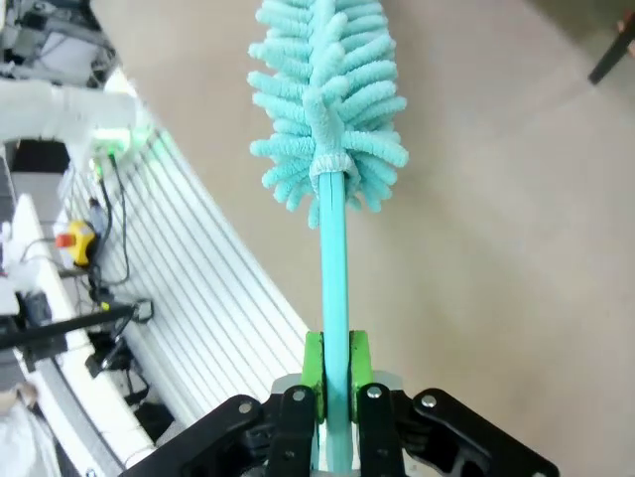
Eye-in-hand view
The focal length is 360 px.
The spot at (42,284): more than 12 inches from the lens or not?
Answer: Yes
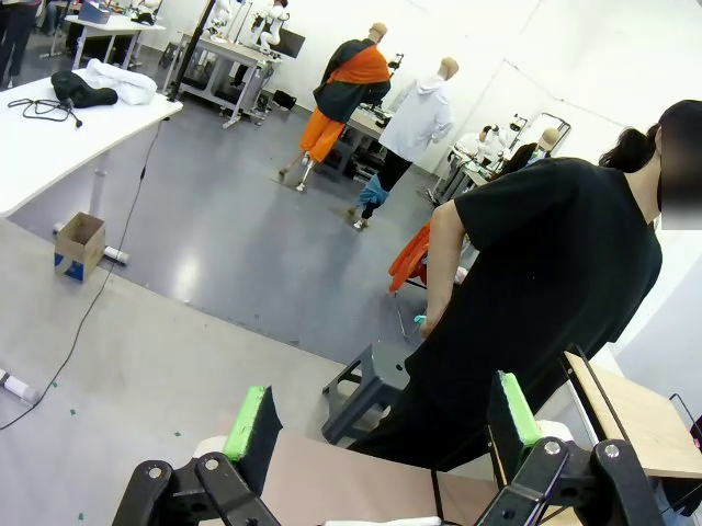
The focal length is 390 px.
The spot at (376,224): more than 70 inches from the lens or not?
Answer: Yes
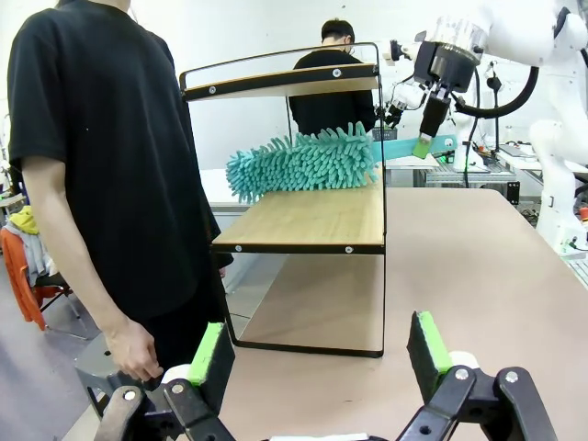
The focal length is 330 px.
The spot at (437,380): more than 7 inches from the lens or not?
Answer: No
